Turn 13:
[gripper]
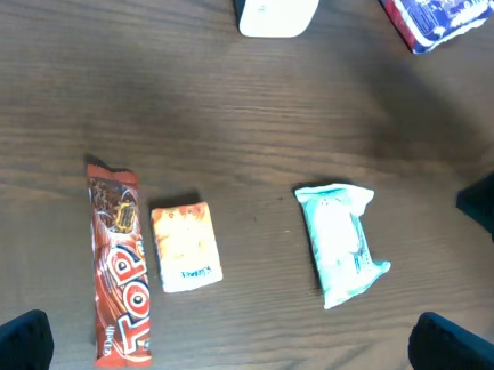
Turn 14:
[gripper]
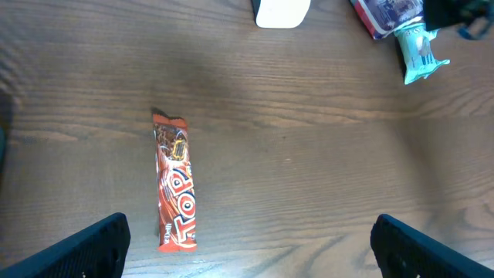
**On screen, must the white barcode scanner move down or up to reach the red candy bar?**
down

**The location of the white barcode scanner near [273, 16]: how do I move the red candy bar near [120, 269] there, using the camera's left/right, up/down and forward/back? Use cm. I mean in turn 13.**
right 14.5 cm / up 27.1 cm / forward 10.0 cm

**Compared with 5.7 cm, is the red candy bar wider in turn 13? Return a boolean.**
false

